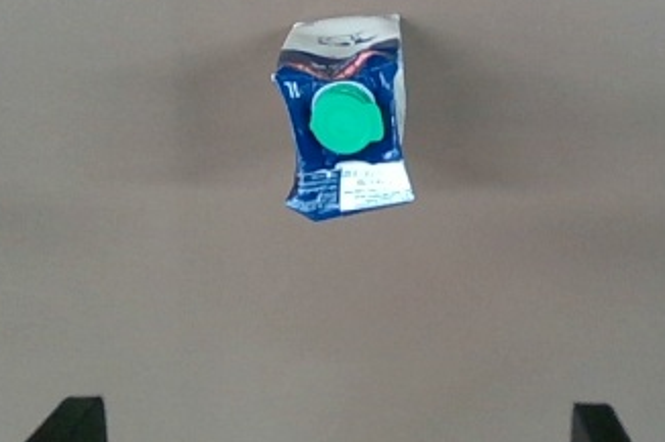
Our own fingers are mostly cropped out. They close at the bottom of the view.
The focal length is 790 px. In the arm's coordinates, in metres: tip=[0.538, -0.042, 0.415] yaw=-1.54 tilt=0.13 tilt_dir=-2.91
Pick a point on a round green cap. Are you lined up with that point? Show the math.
Round green cap: pixel (345, 123)
Where the gripper would land: (359, 147)
Offset right in the picture ≈ -0.007 m
Offset up in the picture ≈ 0.012 m
Picture right, in the arm's axes = (cos(yaw), sin(yaw)) = (cos(-1.54), sin(-1.54)) = (0.031, -1.000)
Picture up, in the arm's axes = (-sin(yaw), cos(yaw)) = (1.000, 0.031)
Move = offset right * picture right + offset up * picture up = -0.007 * (0.031, -1.000) + 0.012 * (1.000, 0.031) = (0.012, 0.007) m
Target = tip + move = (0.538, -0.042) + (0.012, 0.007) = (0.550, -0.035) m
Length of the move = sqrt(0.012^2 + 0.007^2) = 0.014 m
Lined up (within 0.02 m)? 0.014 < 0.02, so yes
